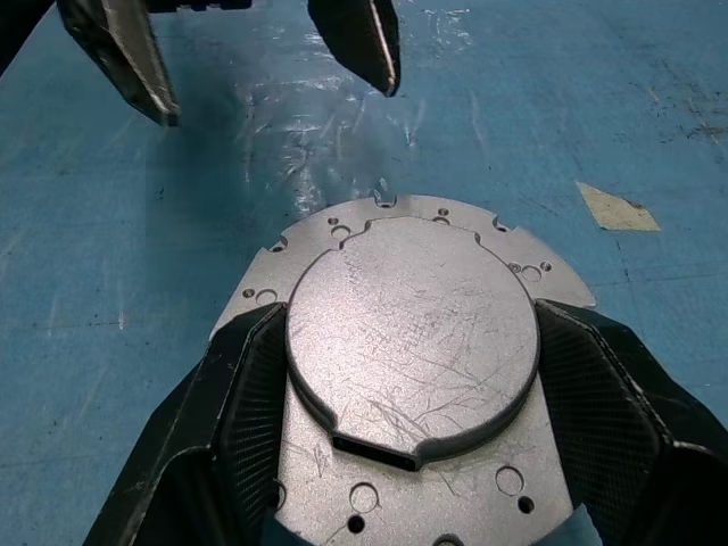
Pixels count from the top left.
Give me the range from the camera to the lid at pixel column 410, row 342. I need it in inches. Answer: 3.6 inches
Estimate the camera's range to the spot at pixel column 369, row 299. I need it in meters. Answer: 0.097 meters
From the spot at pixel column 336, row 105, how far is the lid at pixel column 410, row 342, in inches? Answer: 6.5 inches
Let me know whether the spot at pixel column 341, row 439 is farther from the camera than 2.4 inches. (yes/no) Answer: yes
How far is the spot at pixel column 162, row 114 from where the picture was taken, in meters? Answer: 0.089 meters
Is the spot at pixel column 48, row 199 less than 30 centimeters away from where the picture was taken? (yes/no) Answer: yes
